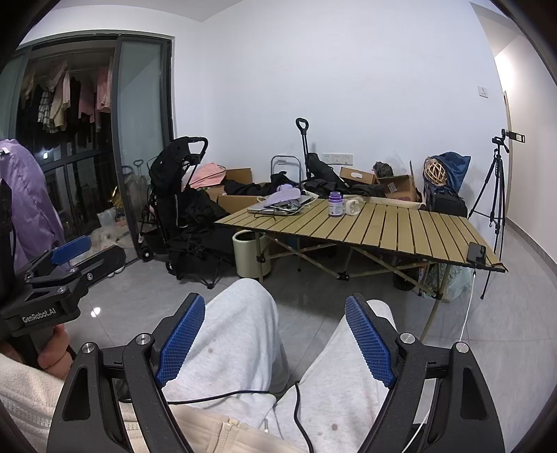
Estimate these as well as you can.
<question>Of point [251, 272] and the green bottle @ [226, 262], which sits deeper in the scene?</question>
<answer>Can't see any green bottle</answer>
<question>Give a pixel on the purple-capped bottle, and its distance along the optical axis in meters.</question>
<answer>[335, 205], 0.8 meters</answer>
